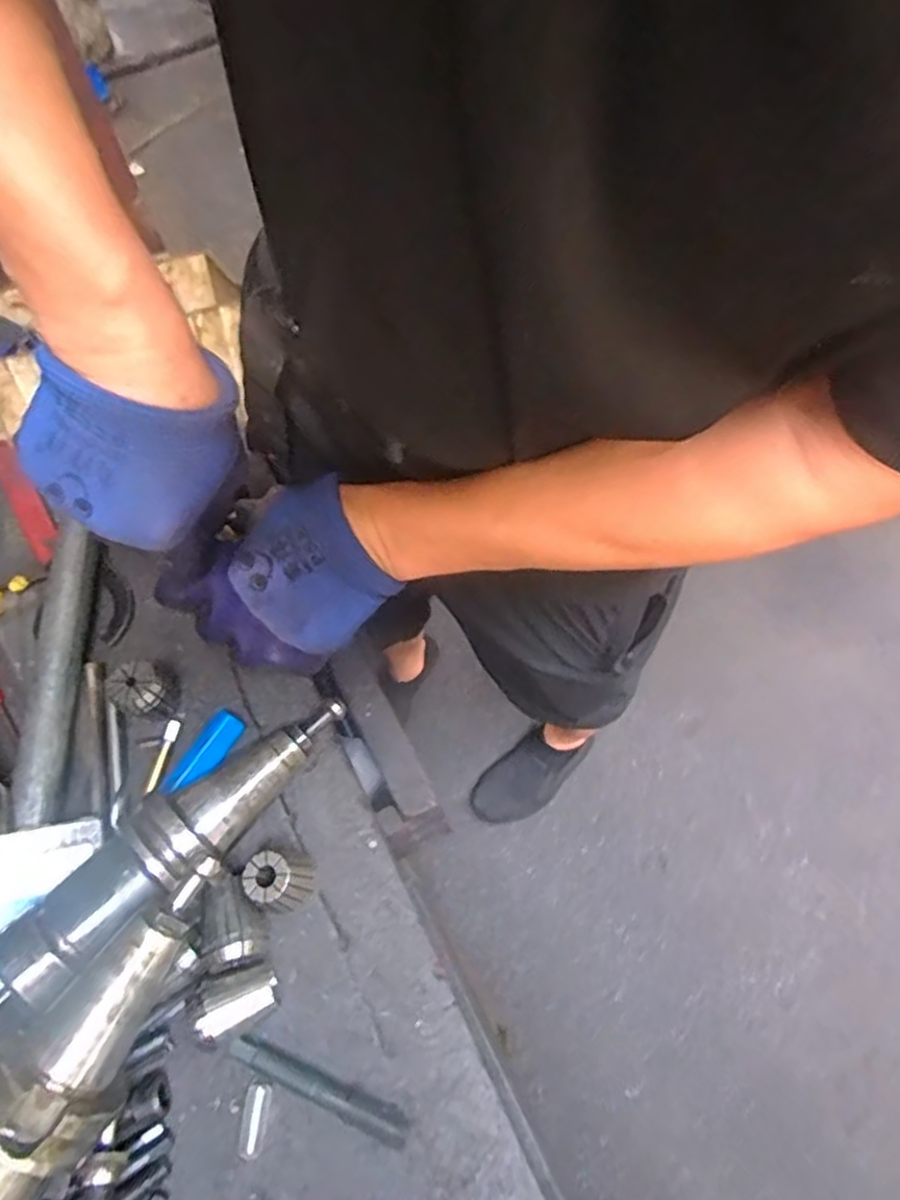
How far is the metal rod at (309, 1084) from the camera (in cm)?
33.7
